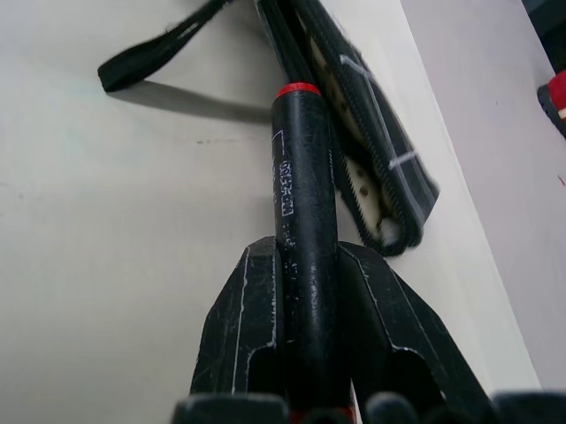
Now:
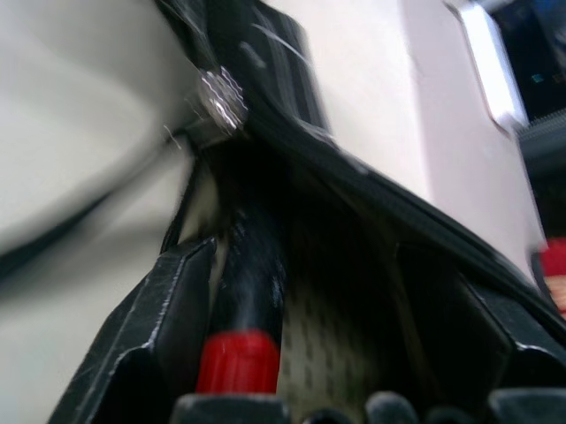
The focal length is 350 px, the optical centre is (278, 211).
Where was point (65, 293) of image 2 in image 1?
[142, 108]
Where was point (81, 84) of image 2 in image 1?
out of view
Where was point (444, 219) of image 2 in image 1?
on the gripper
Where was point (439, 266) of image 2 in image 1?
on the gripper
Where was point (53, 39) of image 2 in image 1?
out of view
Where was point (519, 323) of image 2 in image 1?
on the gripper
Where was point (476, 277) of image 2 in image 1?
on the gripper
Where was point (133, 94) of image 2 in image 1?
out of view
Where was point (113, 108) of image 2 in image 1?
out of view
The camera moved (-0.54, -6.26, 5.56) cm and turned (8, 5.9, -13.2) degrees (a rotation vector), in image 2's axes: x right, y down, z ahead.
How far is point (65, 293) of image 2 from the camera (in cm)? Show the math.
In image 1: (142, 108)
Lens distortion: small
Without the rotation = (142, 108) rotated by (-8, -5.9, 13.2) degrees = (127, 124)
Shift in y = 124 - 293 = -169 px
Pixels from centre = 124 - 211 = -87 px
Depth = (focal length * move down - pixels from centre * move ahead) / shift = (350 * (-6.26) - (-87) * 5.56) / (-169) = (-2191 - (-483.72)) / (-169) = -1707.28 / (-169) = 10.1 cm
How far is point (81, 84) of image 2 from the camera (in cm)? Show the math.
In image 1: out of view, so can't triangulate
Depth by eye: about 12.6 cm
